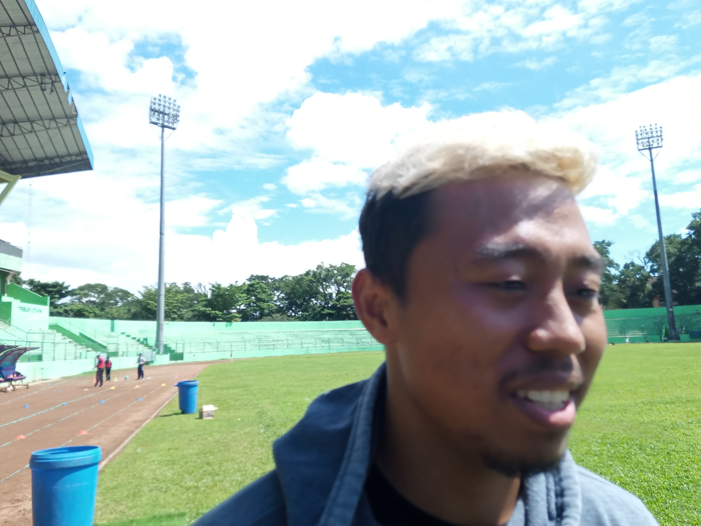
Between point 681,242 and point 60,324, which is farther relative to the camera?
point 681,242

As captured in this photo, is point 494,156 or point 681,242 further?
point 681,242

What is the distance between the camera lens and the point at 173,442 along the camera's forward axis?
33.8 feet

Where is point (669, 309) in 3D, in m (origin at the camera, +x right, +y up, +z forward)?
(30.72, -4.50, 49.44)

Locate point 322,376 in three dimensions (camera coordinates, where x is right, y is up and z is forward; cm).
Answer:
(-130, -525, 2375)

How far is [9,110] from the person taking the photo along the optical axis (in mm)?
30281

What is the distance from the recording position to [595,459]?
7820 mm

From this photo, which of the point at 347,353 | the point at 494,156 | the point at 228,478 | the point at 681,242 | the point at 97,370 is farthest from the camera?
the point at 681,242

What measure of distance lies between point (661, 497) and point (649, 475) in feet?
3.17

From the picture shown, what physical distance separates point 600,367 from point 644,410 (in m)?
12.4

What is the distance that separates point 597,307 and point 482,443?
0.43 m

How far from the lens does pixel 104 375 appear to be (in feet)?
96.7

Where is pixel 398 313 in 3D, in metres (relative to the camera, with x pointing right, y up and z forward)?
(0.11, -0.12, 1.21)

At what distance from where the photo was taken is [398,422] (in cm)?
133

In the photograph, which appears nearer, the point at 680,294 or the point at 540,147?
the point at 540,147

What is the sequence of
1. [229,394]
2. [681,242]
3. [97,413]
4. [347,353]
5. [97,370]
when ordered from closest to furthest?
[97,413] < [229,394] < [97,370] < [347,353] < [681,242]

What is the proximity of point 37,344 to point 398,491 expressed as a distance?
33895 mm

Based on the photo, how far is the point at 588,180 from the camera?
133cm

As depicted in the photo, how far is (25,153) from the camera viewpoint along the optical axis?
35125 millimetres

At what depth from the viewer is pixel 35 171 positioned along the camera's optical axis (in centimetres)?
3694

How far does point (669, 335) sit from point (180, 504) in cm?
5653

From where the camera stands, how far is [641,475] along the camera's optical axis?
700 centimetres

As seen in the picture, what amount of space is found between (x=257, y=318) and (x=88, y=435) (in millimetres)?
65856
